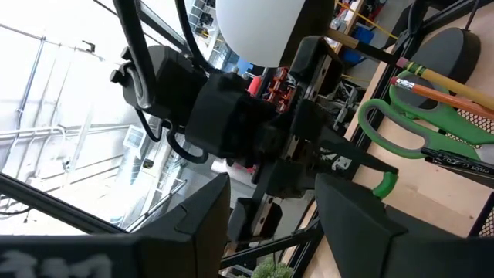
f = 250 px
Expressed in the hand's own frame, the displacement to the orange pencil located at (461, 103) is 14.9 centimetres right, 1.7 centimetres up and 8.7 centimetres forward.
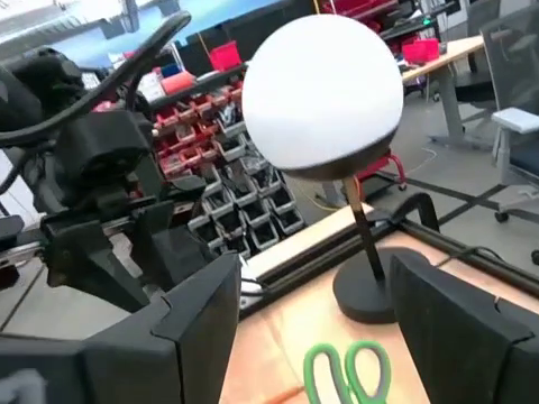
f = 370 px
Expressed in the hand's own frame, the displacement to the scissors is 4.6 centimetres right, 18.7 centimetres down and 12.8 centimetres forward.
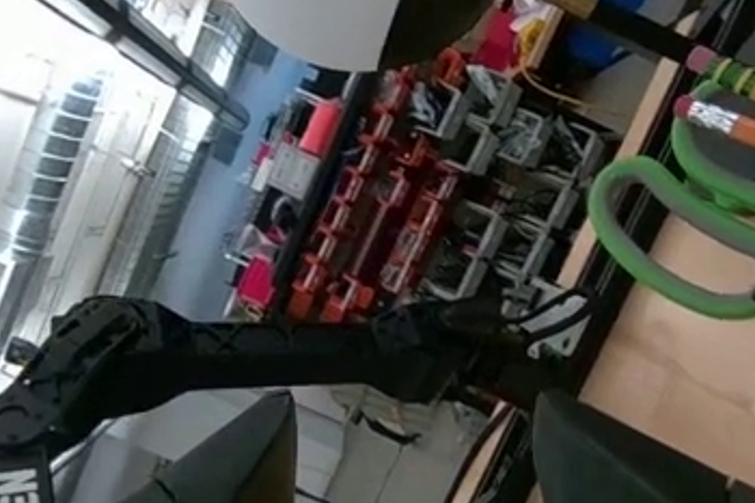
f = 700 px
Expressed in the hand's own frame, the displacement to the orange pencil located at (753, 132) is 11.2 centimetres right, 3.0 centimetres up and 11.8 centimetres forward.
